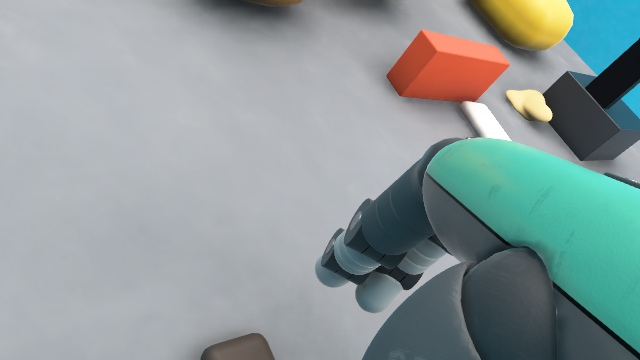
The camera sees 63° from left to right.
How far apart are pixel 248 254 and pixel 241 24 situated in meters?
0.235

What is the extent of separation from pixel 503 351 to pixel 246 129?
29.6 cm

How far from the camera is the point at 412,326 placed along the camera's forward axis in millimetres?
99

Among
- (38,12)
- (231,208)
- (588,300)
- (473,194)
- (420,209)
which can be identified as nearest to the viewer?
(588,300)

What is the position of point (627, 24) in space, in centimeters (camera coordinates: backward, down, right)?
(-233.0, -69.3, 137.1)

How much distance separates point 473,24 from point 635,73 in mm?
253

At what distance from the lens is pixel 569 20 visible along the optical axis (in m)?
0.782

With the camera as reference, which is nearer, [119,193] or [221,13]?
[119,193]

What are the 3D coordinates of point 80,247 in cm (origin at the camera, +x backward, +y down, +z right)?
(-24.9, 3.2, -11.4)

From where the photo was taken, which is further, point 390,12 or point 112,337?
point 390,12

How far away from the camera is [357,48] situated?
1.751ft

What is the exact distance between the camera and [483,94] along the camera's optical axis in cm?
62.7

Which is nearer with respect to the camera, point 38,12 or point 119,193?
point 119,193

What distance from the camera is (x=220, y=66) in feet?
1.299

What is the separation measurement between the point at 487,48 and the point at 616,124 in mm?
199

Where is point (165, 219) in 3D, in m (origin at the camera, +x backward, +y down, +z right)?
(-0.283, 0.021, -0.084)

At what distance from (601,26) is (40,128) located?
266.8 centimetres

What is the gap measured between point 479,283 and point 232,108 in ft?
0.981

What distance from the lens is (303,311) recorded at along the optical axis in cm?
29.1

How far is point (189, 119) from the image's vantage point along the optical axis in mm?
342

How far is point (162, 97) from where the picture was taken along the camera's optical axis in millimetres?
342

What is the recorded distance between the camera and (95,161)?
0.284 m

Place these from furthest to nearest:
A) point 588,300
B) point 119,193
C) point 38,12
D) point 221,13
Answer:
point 221,13
point 38,12
point 119,193
point 588,300
